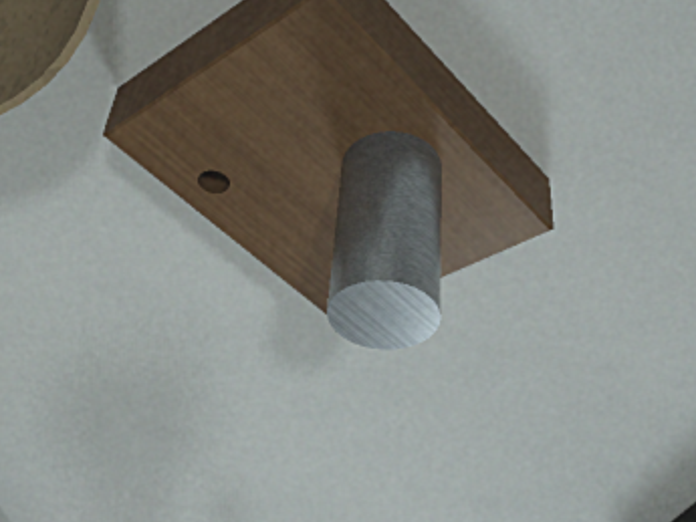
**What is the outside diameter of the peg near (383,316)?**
1.7 centimetres.

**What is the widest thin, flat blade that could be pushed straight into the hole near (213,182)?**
0.6 centimetres.

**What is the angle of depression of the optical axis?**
40 deg.

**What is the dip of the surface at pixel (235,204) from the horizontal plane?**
0 deg.

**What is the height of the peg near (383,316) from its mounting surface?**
3.1 centimetres.

